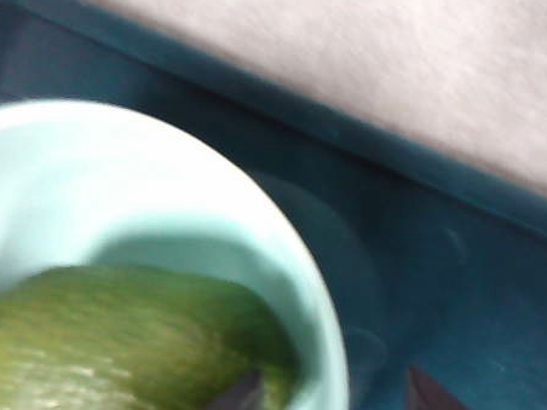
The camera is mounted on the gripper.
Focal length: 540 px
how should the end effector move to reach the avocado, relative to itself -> Approximately 4.8cm left, 0.8cm up and 0.7cm back.
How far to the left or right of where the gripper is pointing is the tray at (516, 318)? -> Close to 5.2cm right.
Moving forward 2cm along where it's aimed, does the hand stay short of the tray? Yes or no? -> Yes.
